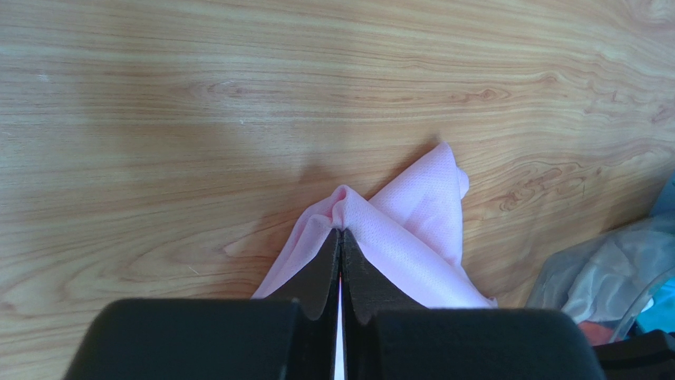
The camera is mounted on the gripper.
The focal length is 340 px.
[request] What distance separates point (560, 65) from point (103, 43)?
[A] 8 cm
[B] 14 cm
[C] 25 cm
[D] 46 cm
[reply] C
[request] what's the real distance point (451, 44) to point (254, 202)
[A] 6 cm
[B] 12 cm
[reply] B
[request] Does point (108, 57) sit beyond the 14 cm mark from the camera?
[A] No
[B] Yes
[reply] A
[request] does point (560, 65) sit further than 40 cm away from the lens
[A] Yes
[B] No
[reply] B
